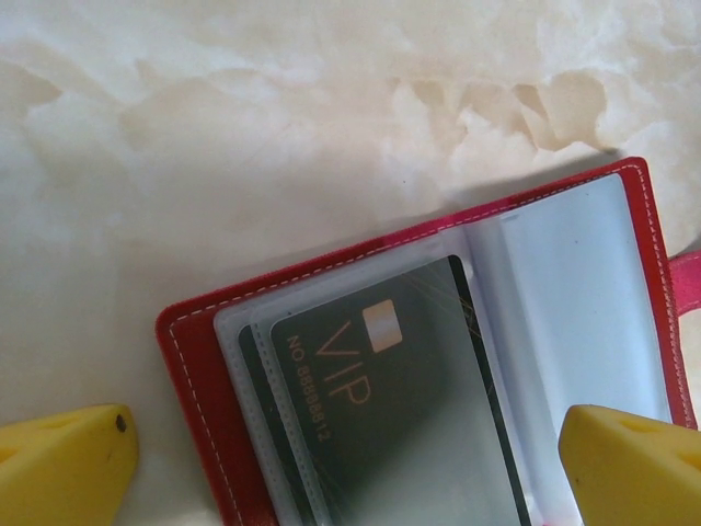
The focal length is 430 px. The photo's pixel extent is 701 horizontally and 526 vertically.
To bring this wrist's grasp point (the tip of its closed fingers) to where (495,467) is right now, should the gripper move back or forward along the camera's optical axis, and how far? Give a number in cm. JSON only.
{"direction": "forward", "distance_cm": 2.2}

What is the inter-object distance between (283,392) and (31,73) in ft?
0.275

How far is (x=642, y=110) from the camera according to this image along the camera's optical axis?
15.3 centimetres

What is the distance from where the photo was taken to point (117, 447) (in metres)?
0.089

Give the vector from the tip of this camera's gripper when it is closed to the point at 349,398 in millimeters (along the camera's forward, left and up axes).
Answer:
(5, -1, 4)

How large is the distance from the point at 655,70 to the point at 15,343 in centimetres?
21.1

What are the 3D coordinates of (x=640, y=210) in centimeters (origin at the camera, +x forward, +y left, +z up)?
(14.2, -9.9, 1.9)

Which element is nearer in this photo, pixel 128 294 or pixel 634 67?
pixel 128 294

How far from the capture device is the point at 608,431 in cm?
7.8

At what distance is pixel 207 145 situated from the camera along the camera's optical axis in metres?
0.099

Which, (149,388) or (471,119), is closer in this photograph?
(149,388)

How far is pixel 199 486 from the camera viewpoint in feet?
0.324

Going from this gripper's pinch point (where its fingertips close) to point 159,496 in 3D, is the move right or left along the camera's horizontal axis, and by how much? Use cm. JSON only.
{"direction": "left", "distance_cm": 4.2}

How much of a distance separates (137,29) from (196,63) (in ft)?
0.045

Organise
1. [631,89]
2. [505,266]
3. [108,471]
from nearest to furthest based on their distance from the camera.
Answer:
[108,471] < [505,266] < [631,89]

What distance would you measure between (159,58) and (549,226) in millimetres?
110

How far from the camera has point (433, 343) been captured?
0.108 m

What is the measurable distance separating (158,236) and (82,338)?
0.026 metres

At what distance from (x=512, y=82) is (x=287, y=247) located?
87mm

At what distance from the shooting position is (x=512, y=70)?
131 millimetres

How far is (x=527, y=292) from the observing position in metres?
0.120

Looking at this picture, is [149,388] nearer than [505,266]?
Yes

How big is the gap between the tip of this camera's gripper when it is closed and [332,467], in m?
0.012

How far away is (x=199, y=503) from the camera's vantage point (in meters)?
0.099

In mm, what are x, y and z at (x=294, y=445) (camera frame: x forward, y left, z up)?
(94, 11, -39)

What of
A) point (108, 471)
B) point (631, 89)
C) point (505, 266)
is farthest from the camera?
point (631, 89)

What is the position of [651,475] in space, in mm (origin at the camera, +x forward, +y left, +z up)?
(67, -49, -33)
